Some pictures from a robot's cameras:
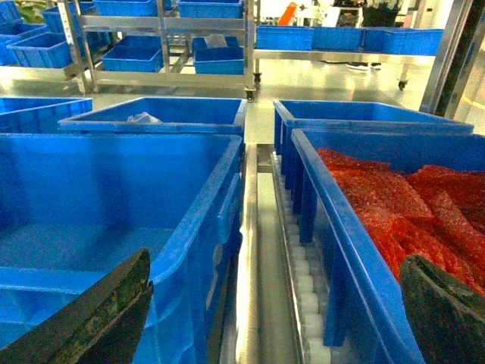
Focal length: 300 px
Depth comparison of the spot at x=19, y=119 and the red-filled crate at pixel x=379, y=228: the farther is the spot at x=19, y=119.
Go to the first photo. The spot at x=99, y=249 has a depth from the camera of 46 cm.
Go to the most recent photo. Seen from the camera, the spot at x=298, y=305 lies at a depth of 39 cm.
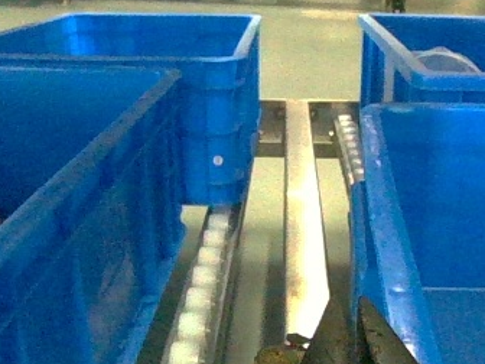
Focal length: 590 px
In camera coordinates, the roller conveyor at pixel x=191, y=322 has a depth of 46 cm.
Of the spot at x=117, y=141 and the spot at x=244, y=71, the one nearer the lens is the spot at x=117, y=141.
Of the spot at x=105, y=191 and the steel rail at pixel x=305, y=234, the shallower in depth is the spot at x=105, y=191.
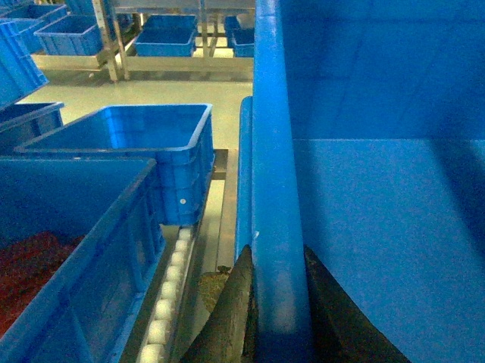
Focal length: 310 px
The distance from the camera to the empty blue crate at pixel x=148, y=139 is 92 cm.
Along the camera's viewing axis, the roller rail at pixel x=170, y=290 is 46 cm out.
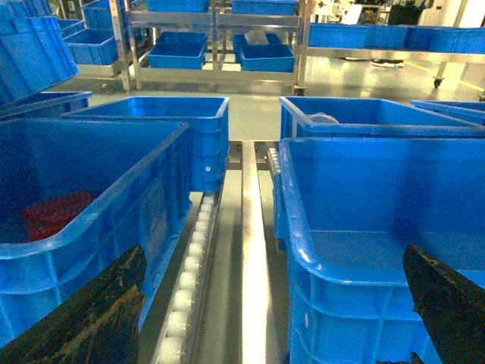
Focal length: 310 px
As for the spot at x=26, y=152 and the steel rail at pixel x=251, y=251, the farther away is the spot at x=26, y=152.
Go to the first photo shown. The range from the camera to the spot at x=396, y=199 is 43 cm.
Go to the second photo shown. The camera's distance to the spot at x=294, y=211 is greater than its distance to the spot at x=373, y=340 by 51 cm.
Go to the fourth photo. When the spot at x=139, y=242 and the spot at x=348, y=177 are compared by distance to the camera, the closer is the spot at x=139, y=242.
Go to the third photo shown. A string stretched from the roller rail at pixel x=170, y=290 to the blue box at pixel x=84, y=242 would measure 20 cm.
